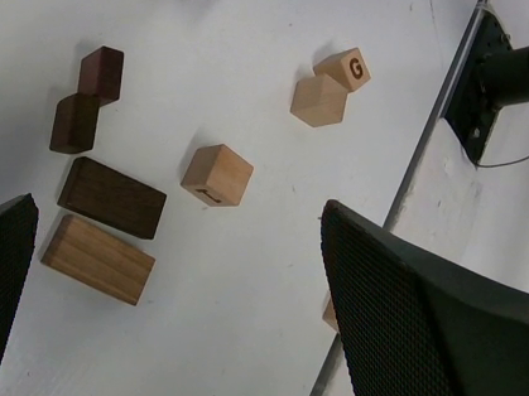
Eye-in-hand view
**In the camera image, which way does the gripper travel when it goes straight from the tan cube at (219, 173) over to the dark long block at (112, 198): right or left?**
left

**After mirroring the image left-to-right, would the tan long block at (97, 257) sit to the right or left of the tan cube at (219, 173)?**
right

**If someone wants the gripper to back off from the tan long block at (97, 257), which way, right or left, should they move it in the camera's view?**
right

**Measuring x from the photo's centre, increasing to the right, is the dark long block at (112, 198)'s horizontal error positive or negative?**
negative

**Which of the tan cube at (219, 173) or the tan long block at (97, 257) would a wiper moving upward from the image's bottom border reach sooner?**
the tan long block

